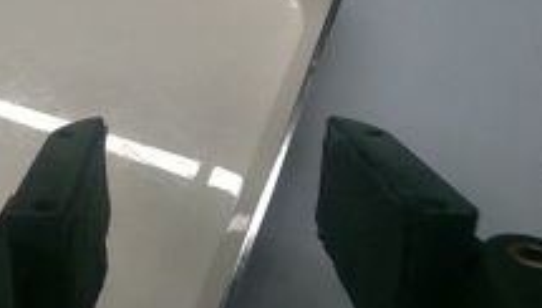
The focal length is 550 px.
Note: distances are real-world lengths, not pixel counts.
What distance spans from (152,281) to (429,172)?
70 millimetres

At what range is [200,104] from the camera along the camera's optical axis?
5.82 inches

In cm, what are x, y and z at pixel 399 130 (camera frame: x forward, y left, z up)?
(14.8, -3.2, 0.6)

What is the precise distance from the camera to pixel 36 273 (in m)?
0.066

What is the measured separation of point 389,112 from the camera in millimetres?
150

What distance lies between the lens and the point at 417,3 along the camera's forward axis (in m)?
0.167

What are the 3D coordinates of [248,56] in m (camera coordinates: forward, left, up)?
(0.155, 0.007, 0.027)

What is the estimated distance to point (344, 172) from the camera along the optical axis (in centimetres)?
9.2

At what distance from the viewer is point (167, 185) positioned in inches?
5.37

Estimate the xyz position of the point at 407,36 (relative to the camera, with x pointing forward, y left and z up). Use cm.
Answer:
(16.2, -3.7, 3.3)

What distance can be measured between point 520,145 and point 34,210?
121mm

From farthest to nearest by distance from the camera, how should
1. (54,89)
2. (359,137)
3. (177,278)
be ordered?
(54,89)
(177,278)
(359,137)

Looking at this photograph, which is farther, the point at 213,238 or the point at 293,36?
the point at 293,36

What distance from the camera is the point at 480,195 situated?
0.460 ft

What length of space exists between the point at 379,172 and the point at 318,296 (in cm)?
5.3

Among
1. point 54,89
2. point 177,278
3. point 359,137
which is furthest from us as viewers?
point 54,89

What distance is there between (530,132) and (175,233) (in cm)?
9.1

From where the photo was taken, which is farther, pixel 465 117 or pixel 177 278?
pixel 465 117

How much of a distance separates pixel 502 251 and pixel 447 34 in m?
0.101

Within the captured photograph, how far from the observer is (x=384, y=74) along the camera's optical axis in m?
0.155

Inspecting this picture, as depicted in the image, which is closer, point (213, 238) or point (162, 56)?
point (213, 238)

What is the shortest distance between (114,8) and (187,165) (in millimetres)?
60

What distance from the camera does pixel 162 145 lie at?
14.2cm
